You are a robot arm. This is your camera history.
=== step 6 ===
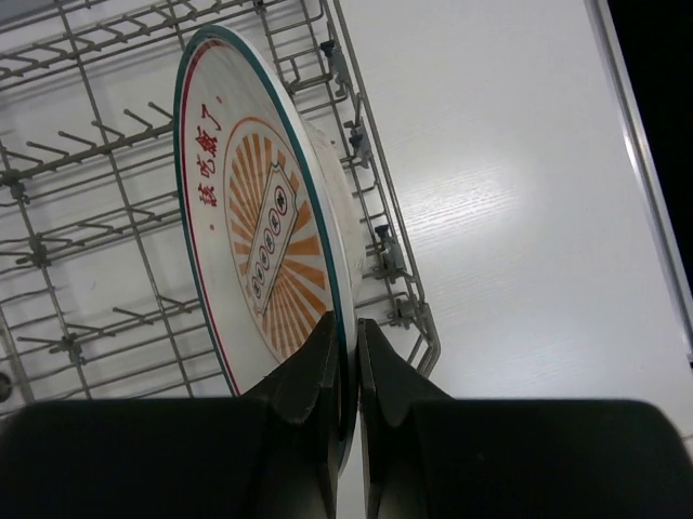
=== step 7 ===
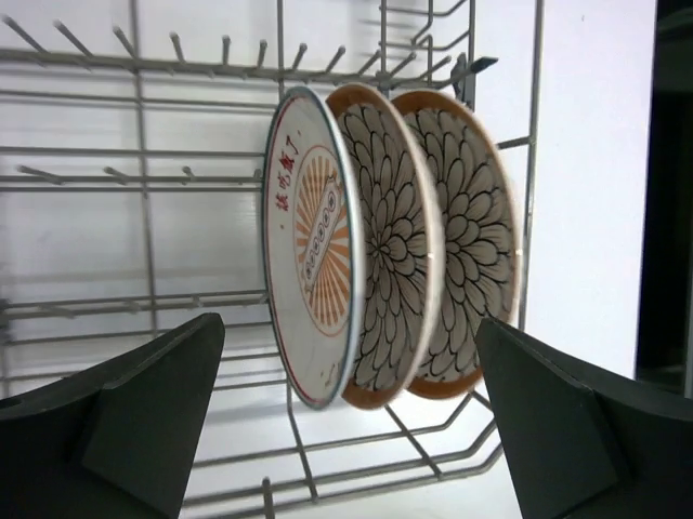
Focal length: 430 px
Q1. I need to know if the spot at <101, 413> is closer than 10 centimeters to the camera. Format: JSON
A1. {"value": true}

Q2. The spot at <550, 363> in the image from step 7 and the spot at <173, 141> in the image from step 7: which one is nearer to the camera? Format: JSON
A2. {"value": "spot at <550, 363> in the image from step 7"}

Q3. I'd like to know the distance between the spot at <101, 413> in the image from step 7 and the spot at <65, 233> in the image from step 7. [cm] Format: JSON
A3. {"value_cm": 33.5}

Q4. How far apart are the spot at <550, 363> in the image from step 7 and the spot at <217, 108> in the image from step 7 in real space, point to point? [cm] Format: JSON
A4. {"value_cm": 35.2}

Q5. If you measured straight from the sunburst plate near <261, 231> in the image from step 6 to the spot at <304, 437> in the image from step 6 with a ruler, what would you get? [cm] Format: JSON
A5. {"value_cm": 14.4}

